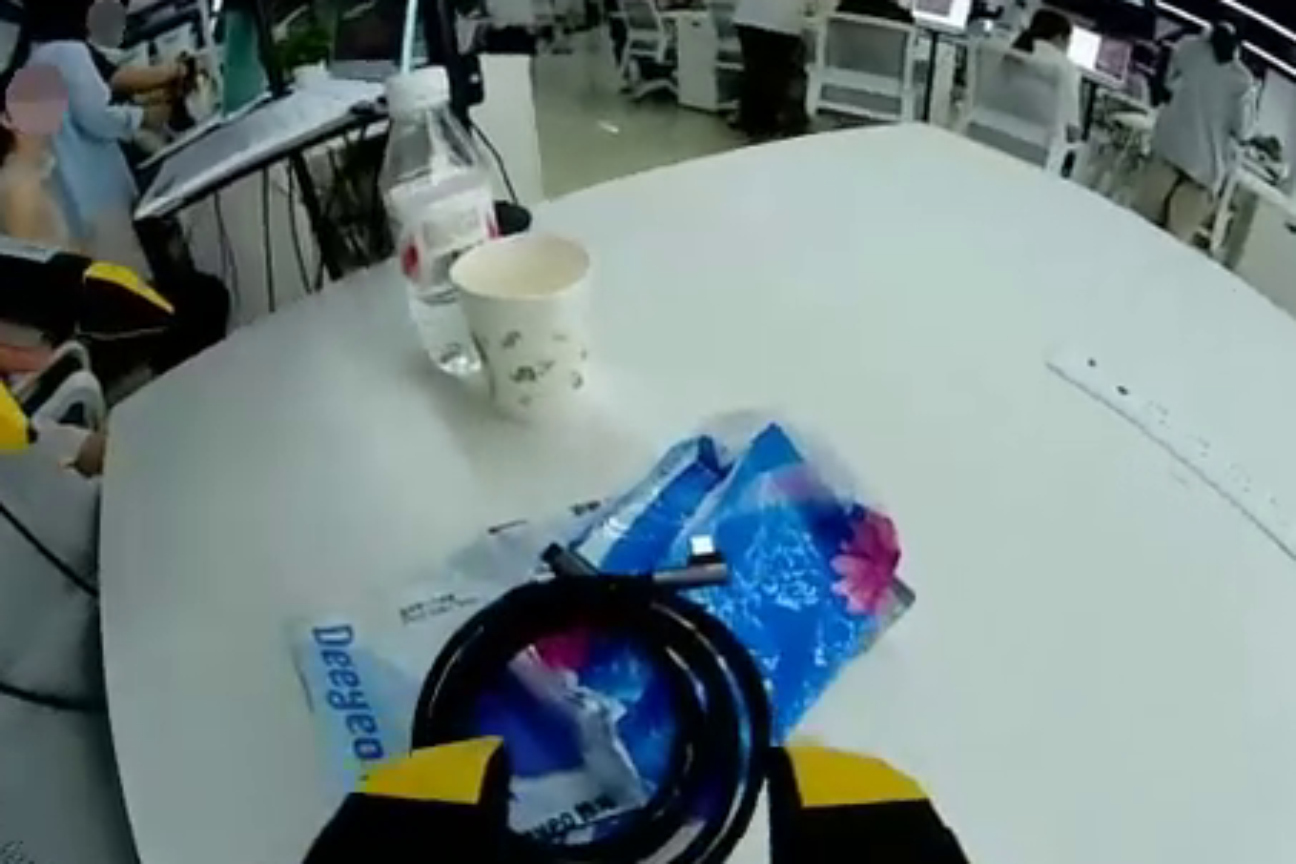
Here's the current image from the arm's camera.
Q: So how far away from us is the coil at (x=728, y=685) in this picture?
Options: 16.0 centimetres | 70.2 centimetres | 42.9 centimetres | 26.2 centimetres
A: 16.0 centimetres
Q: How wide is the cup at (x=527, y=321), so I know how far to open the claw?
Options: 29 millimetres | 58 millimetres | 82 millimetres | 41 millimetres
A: 58 millimetres
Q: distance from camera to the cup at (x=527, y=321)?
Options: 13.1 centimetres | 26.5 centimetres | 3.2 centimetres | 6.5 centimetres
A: 26.5 centimetres
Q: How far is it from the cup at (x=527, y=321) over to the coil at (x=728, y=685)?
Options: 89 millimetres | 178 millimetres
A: 178 millimetres
